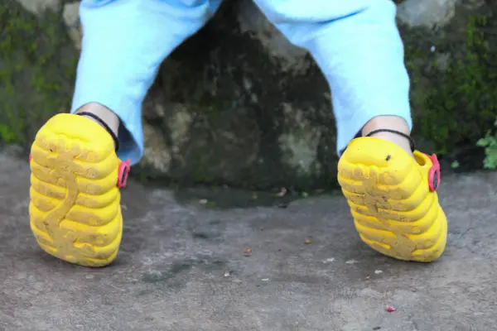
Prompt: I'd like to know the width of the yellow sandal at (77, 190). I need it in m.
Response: 0.084 m

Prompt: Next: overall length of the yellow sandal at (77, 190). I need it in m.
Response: 0.134 m

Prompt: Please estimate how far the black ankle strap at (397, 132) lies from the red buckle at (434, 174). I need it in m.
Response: 0.051 m

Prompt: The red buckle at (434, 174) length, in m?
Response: 0.033 m

